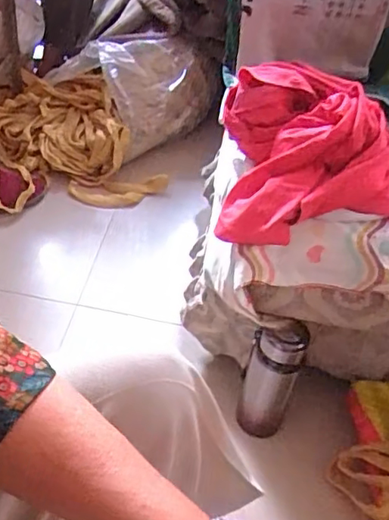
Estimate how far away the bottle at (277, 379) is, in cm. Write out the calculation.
Edge pixels: (288, 320), (253, 436)
Physical size: about 17.9 cm
Apparent size = sqrt((288 - 253)^2 + (436 - 320)^2) = 121 px
Focal length: about 560 px
Depth = focal length * physical size / apparent size = 560 * 17.9 / 121 = 82.8 cm
